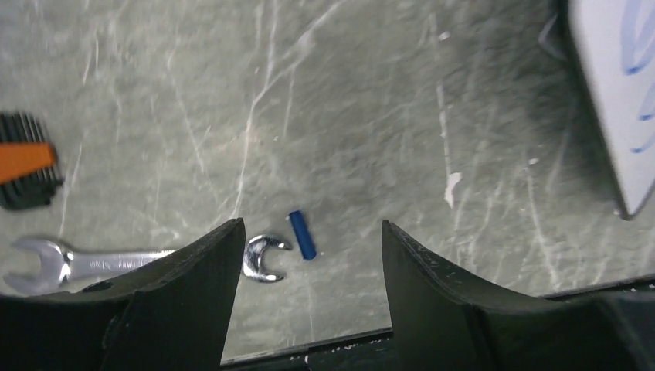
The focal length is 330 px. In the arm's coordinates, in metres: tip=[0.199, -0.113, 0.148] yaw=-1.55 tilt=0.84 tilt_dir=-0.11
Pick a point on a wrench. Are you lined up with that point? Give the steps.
Wrench: pixel (69, 266)
Where the gripper would land if lowered vertically: (296, 198)
Error right in the image ≈ -0.185 m
Error up in the image ≈ -0.055 m
Image right, in the arm's axes = (cos(yaw), sin(yaw)) = (cos(-1.55), sin(-1.55)) = (0.021, -1.000)
Image up, in the arm's axes = (-sin(yaw), cos(yaw)) = (1.000, 0.021)
Move = error right × image right + error up × image up = -0.185 × (0.021, -1.000) + (-0.055) × (1.000, 0.021) = (-0.059, 0.184) m
New position = tip + move = (0.199, -0.113) + (-0.059, 0.184) = (0.140, 0.071) m
Distance to move = √((-0.059)² + 0.184²) = 0.193 m
Lined up (within 0.02 m)? 0.193 ≥ 0.02, so no
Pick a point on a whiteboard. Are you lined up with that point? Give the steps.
Whiteboard: pixel (610, 23)
Where the gripper would land if lowered vertically: (296, 198)
Error right in the image ≈ 0.124 m
Error up in the image ≈ 0.088 m
Image right, in the arm's axes = (cos(yaw), sin(yaw)) = (cos(-1.55), sin(-1.55)) = (0.021, -1.000)
Image up, in the arm's axes = (-sin(yaw), cos(yaw)) = (1.000, 0.021)
Move = error right × image right + error up × image up = 0.124 × (0.021, -1.000) + 0.088 × (1.000, 0.021) = (0.091, -0.122) m
New position = tip + move = (0.199, -0.113) + (0.091, -0.122) = (0.290, -0.235) m
Distance to move = √(0.091² + (-0.122)²) = 0.152 m
Lined up (within 0.02 m)? 0.152 ≥ 0.02, so no
